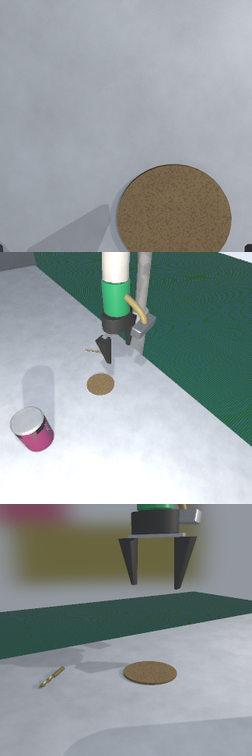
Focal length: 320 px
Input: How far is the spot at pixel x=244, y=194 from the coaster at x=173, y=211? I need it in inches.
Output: Approx. 2.4 inches.
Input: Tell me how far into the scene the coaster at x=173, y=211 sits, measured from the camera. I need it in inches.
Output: Approx. 10.6 inches.
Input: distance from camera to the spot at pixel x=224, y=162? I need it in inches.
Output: Approx. 10.4 inches.
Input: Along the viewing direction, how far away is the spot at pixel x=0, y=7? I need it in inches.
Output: Approx. 10.1 inches.
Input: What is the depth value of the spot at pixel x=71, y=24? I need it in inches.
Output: Approx. 10.0 inches.
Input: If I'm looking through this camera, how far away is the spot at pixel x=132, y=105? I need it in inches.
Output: Approx. 10.3 inches.
